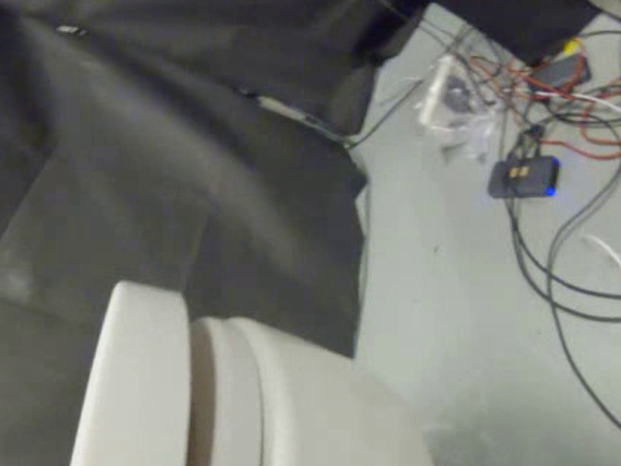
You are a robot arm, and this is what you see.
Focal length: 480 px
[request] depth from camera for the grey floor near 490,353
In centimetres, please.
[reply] 60.0
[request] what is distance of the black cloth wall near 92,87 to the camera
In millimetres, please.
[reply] 933
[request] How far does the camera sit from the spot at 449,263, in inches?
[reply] 30.0
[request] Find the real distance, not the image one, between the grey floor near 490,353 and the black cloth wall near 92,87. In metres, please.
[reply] 0.944
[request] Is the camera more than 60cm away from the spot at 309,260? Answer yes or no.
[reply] yes
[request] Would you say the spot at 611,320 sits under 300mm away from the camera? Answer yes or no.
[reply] no
